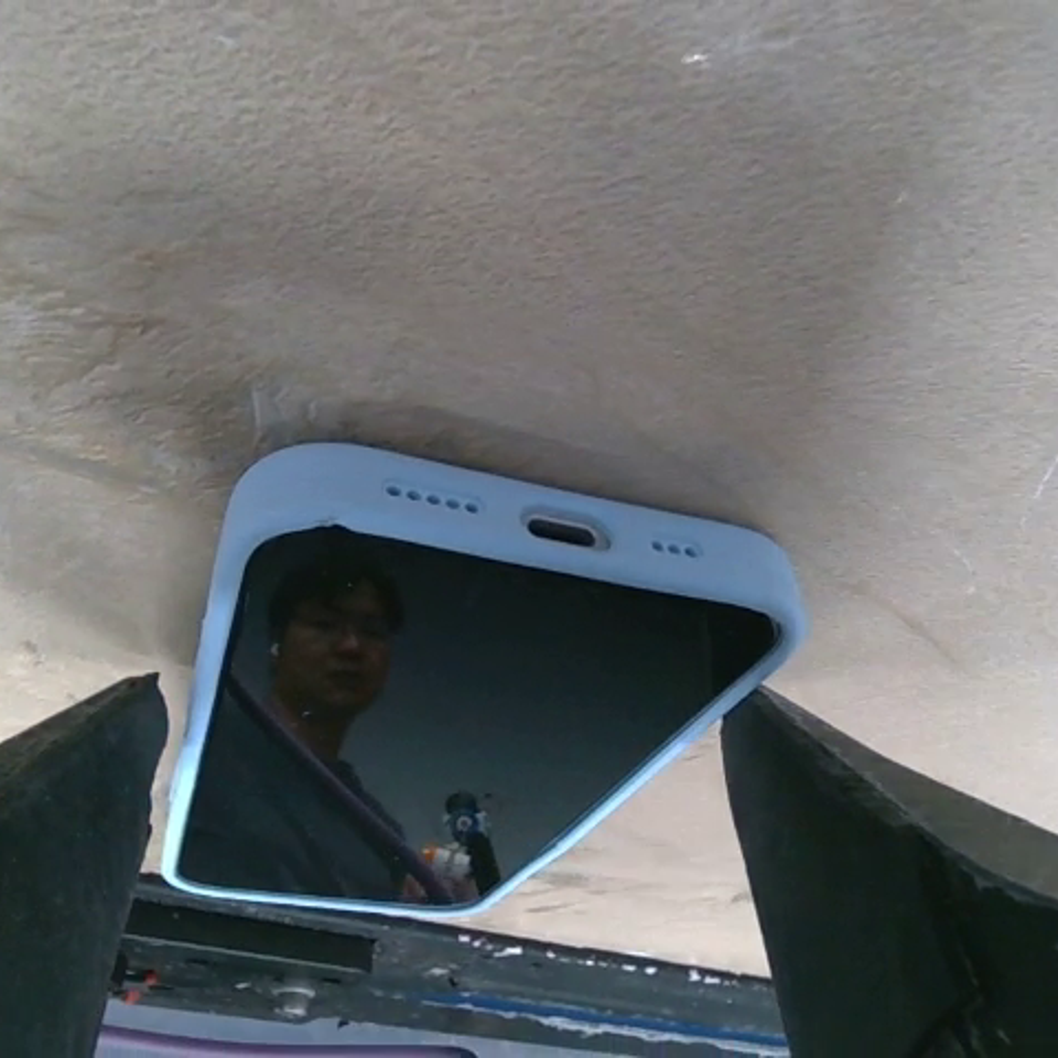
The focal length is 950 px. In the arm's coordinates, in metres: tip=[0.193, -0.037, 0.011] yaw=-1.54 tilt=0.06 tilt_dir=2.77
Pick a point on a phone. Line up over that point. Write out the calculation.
Phone: pixel (481, 633)
Spot straight below the gripper: (442, 692)
Gap right in the image ≈ 0.006 m
Gap up in the image ≈ 0.028 m
Image right, in the arm's axes = (cos(yaw), sin(yaw)) = (cos(-1.54), sin(-1.54)) = (0.031, -1.000)
Image up, in the arm's axes = (-sin(yaw), cos(yaw)) = (1.000, 0.031)
Move = gap right * image right + gap up * image up = 0.006 * (0.031, -1.000) + 0.028 * (1.000, 0.031) = (0.028, -0.005) m
Target = tip + move = (0.193, -0.037) + (0.028, -0.005) = (0.221, -0.042) m
Distance to move = sqrt(0.028^2 + (-0.005)^2) = 0.028 m
Lined up before the move (within 0.02 m)? 0.028 >= 0.02, so no
